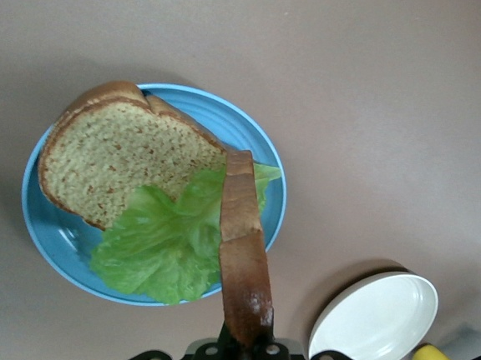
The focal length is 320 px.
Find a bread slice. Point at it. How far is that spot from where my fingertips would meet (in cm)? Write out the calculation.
Where the fingertips would meet: pixel (249, 324), depth ≈ 16.4 cm
Bread slice: pixel (118, 141), depth ≈ 20.9 cm
Forward = object depth − fingertip depth = 20.9 − 16.4 = 4.5 cm
Right of the fingertips ≈ -8.8 cm
Down from the fingertips ≈ -10.2 cm
Straight-line distance = √(forward² + right² + down²) = √(4.5² + (-8.8)² + (-10.2)²) = 14.2 cm
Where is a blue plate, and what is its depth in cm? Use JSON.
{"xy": [65, 241], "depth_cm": 25.8}
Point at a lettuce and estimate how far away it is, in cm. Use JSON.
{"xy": [159, 252], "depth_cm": 26.6}
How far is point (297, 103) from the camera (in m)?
0.281
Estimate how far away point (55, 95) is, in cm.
22.3
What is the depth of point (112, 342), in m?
0.338
